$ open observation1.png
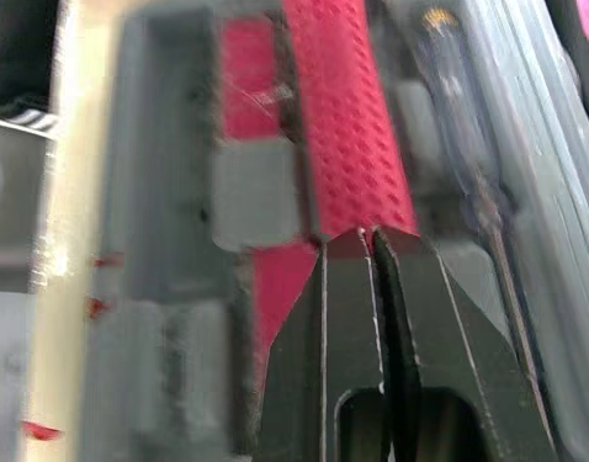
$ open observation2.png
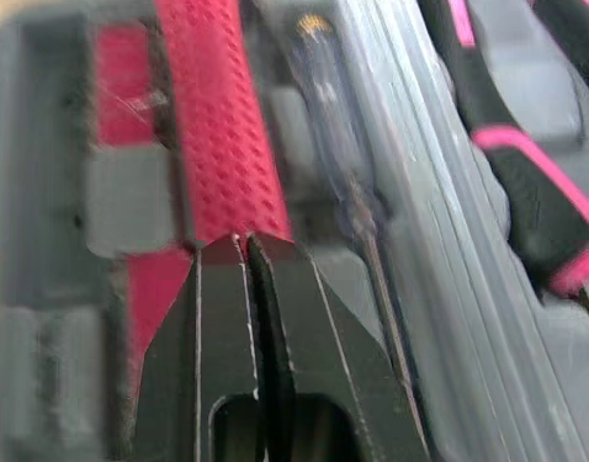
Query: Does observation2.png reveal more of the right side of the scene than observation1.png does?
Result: yes
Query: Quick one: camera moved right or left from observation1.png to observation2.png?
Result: right
